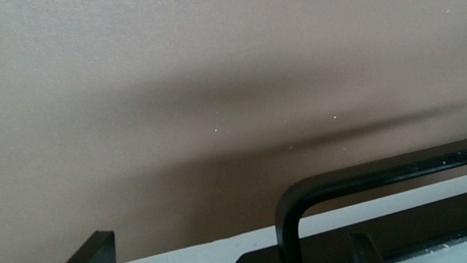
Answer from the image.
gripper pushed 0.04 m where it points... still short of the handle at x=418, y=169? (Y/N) N
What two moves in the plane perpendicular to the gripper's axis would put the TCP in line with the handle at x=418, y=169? right: 3.3 in and up: 1.0 in
